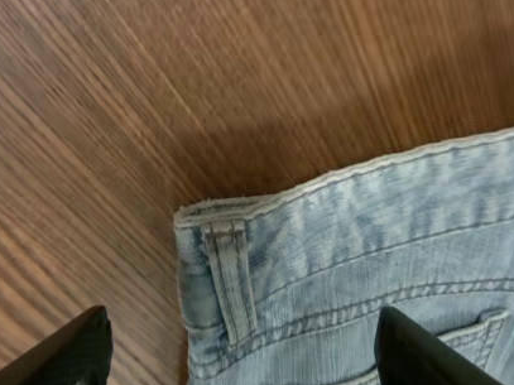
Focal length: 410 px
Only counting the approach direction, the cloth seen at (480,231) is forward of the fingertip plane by 7 centimeters.
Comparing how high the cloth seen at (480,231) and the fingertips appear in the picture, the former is higher.
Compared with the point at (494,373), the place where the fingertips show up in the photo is higher.
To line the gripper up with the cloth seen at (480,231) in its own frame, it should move 10 centimeters right and 2 centimeters down.
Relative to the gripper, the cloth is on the right.
